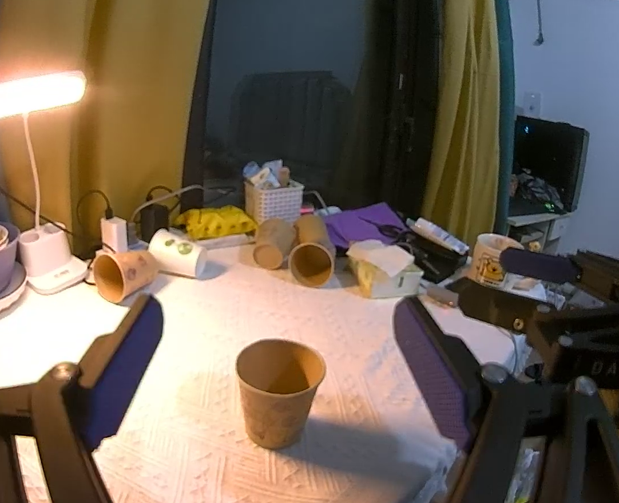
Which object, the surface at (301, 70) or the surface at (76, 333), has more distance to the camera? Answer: The surface at (301, 70).
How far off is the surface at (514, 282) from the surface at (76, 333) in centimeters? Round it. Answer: 70 cm.
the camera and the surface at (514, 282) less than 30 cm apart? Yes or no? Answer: No.
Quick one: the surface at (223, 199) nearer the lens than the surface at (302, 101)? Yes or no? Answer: Yes.
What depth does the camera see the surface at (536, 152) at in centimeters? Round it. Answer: 159 cm.
